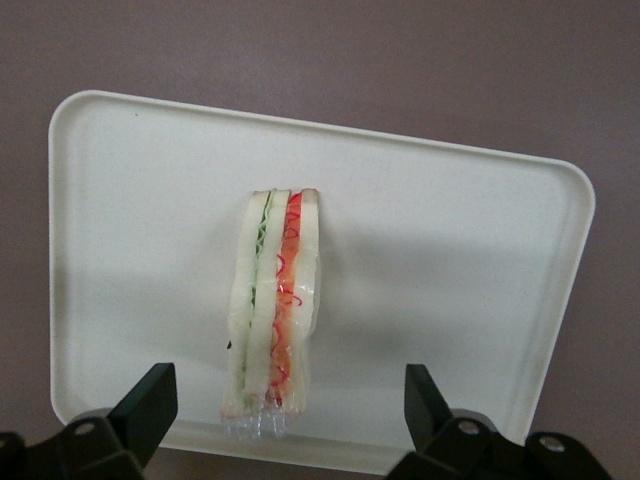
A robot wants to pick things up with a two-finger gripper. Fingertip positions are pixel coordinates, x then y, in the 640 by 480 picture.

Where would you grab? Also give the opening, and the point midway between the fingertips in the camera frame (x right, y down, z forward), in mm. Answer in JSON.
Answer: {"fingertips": [[217, 298], [332, 300]], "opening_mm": 70, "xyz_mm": [-29, 33, 234]}

